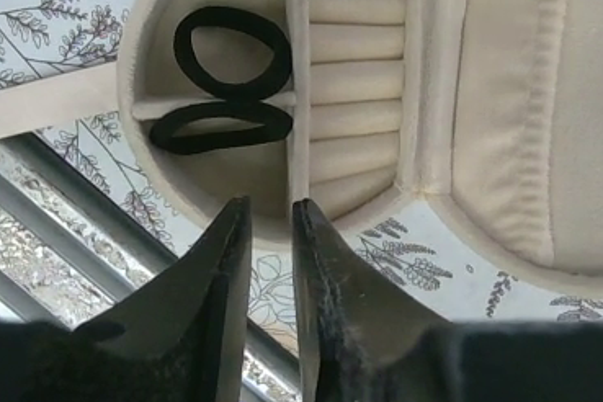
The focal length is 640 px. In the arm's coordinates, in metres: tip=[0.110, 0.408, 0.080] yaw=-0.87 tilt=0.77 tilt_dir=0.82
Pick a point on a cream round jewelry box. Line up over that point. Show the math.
Cream round jewelry box: pixel (576, 89)
Spot straight below the gripper: (288, 184)
Gap right in the image ~ 0.076 m
Gap up in the image ~ 0.027 m
Image right, in the arm's axes = (cos(yaw), sin(yaw)) = (cos(-0.87), sin(-0.87)) = (0.645, -0.764)
Image up, in the arm's axes = (-sin(yaw), cos(yaw)) = (0.764, 0.645)
Move = gap right * image right + gap up * image up = 0.076 * (0.645, -0.764) + 0.027 * (0.764, 0.645) = (0.070, -0.041) m
Goal = tip + move = (0.110, 0.408) + (0.070, -0.041) = (0.180, 0.367) m
Distance to move = sqrt(0.070**2 + (-0.041)**2) = 0.081 m
Lined up to begin with (within 0.02 m)? 0.081 >= 0.02, so no
